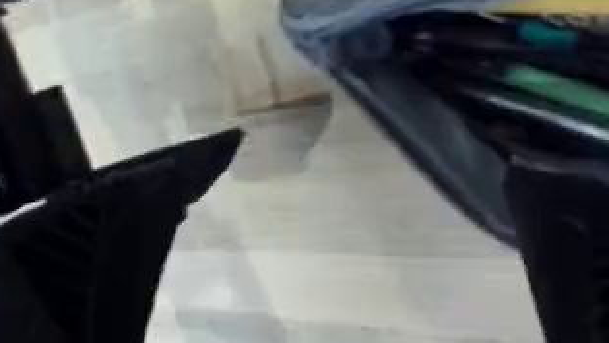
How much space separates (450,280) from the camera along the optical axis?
1.258ft

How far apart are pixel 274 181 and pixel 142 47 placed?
138 mm

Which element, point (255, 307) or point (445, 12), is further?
point (255, 307)

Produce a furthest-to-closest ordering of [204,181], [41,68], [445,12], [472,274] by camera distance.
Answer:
[41,68] > [472,274] > [204,181] > [445,12]

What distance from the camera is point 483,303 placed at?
1.230 ft

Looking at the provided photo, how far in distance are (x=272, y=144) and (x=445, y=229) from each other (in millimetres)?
123

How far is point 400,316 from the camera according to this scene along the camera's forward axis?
413 millimetres

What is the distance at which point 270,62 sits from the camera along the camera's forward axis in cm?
42.3

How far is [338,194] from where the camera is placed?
0.417 m

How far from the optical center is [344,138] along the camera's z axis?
1.324 feet

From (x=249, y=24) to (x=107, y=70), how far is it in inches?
5.83

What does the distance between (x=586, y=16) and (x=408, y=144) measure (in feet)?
0.272

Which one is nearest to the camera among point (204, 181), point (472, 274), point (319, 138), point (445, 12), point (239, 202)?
point (445, 12)

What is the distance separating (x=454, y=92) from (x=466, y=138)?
0.124ft

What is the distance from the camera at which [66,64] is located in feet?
1.812

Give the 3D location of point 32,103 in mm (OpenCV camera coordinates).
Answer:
(-138, -35, 366)

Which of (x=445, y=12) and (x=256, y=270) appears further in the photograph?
(x=256, y=270)

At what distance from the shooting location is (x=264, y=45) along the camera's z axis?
422mm

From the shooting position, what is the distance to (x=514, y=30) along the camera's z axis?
11.00 inches

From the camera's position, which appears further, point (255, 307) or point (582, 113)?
point (255, 307)

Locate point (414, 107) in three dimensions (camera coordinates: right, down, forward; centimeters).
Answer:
(4.3, -2.5, 27.6)

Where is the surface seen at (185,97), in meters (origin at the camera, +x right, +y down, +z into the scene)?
(-0.079, -0.050, 0.478)

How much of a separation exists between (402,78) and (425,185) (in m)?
0.106
